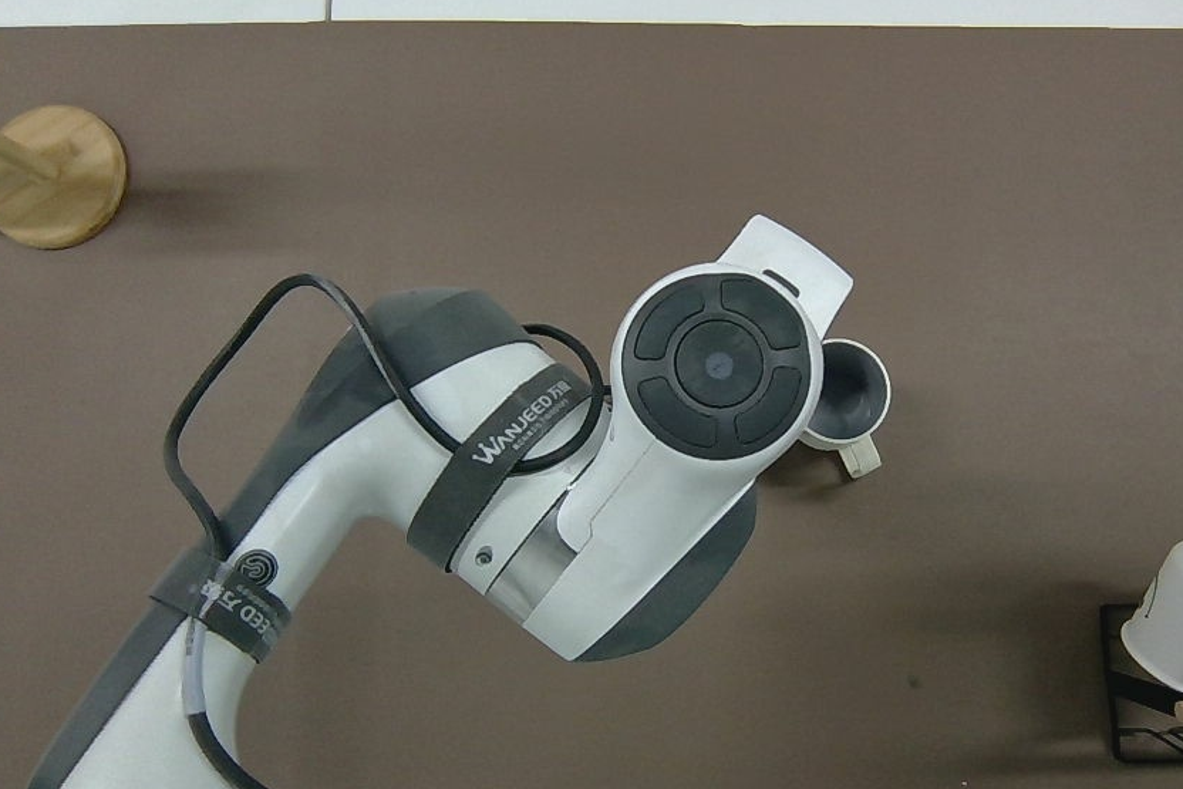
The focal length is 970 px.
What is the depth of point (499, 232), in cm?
87.8
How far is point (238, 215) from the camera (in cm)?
88.0
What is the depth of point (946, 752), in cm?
82.8
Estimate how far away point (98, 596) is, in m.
0.840
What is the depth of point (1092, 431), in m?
0.852
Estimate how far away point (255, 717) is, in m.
0.818
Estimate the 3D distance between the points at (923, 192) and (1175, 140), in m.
0.234
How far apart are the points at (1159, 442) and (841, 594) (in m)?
0.310
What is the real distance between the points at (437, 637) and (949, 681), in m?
0.443
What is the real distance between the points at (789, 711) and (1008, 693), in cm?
18.8
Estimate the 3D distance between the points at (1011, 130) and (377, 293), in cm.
59.2
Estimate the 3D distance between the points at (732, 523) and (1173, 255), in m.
0.655
